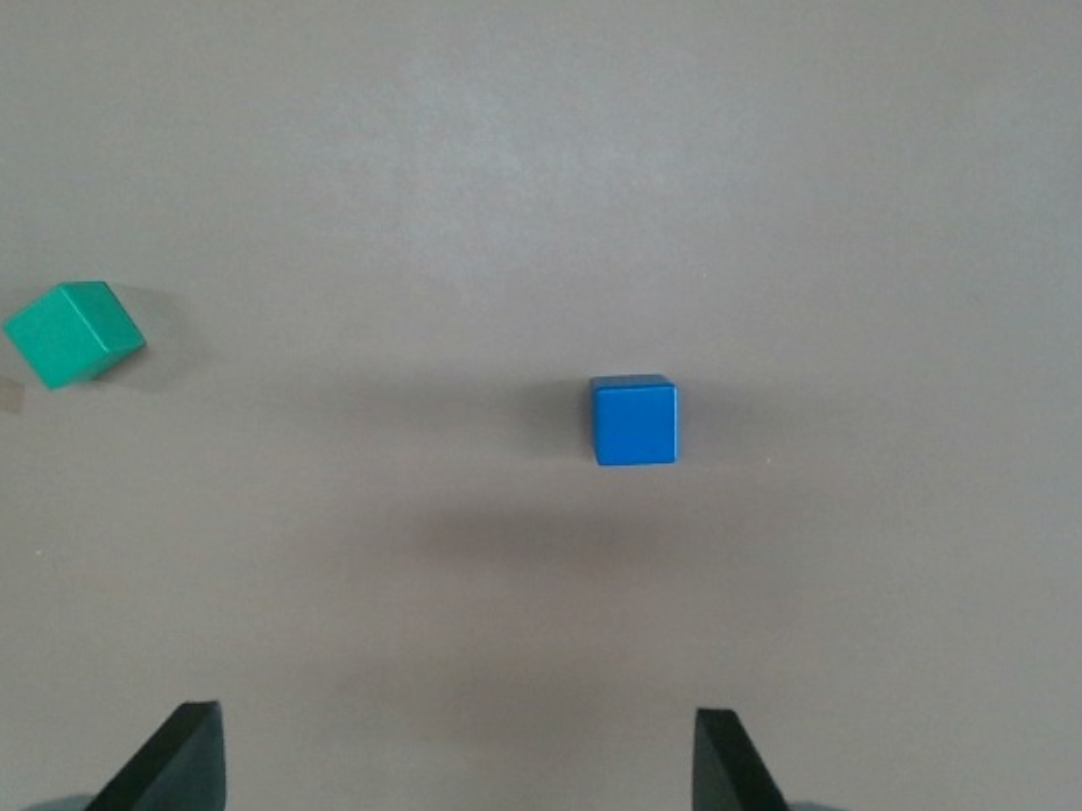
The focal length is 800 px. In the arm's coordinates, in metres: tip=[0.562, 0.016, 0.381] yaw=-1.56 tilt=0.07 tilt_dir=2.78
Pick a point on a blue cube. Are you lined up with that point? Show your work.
Blue cube: at (636, 421)
Where the gripper would land: (512, 417)
Error right in the picture ≈ 0.077 m
Error up in the picture ≈ 0.005 m
Picture right, in the arm's axes = (cos(yaw), sin(yaw)) = (cos(-1.56), sin(-1.56)) = (0.011, -1.000)
Picture up, in the arm's axes = (-sin(yaw), cos(yaw)) = (1.000, 0.011)
Move = error right × picture right + error up × picture up = 0.077 × (0.011, -1.000) + 0.005 × (1.000, 0.011) = (0.006, -0.077) m
Target = tip + move = (0.562, 0.016) + (0.006, -0.077) = (0.568, -0.061) m
Distance to move = √(0.006² + (-0.077)²) = 0.077 m
Lined up (within 0.02 m)? 0.077 ≥ 0.02, so no
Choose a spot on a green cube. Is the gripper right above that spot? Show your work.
Green cube: at (73, 334)
Where the gripper would land: (512, 417)
Error right in the picture ≈ -0.266 m
Error up in the picture ≈ 0.063 m
Picture right, in the arm's axes = (cos(yaw), sin(yaw)) = (cos(-1.56), sin(-1.56)) = (0.011, -1.000)
Picture up, in the arm's axes = (-sin(yaw), cos(yaw)) = (1.000, 0.011)
Move = error right × picture right + error up × picture up = -0.266 × (0.011, -1.000) + 0.063 × (1.000, 0.011) = (0.060, 0.267) m
Target = tip + move = (0.562, 0.016) + (0.060, 0.267) = (0.622, 0.283) m
Distance to move = √(0.060² + 0.267²) = 0.274 m
Lined up (within 0.02 m)? 0.274 ≥ 0.02, so no
